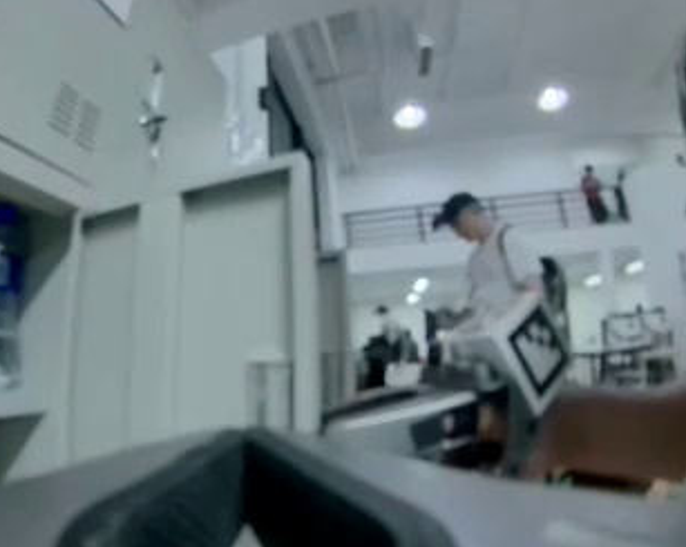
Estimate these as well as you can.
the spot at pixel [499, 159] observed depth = 661 centimeters
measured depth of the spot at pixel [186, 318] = 24 centimeters
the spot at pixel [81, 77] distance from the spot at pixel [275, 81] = 475 centimeters
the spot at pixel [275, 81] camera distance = 428 centimeters
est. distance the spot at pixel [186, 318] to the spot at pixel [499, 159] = 752 centimeters
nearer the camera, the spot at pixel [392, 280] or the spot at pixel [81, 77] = the spot at pixel [81, 77]
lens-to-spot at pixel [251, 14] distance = 123 centimeters
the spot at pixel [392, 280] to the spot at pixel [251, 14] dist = 590 centimeters
